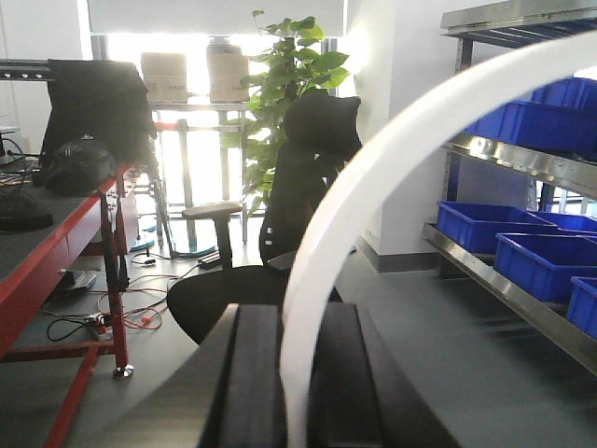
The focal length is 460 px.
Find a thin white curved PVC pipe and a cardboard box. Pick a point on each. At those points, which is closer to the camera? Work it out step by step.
Thin white curved PVC pipe: pixel (427, 123), depth ~ 8.2 cm
Cardboard box: pixel (164, 69), depth ~ 262.8 cm
Compare the depths: 8.2 < 262.8
Answer: thin white curved PVC pipe
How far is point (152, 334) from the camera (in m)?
2.076
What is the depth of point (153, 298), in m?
2.374
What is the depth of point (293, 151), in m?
1.743
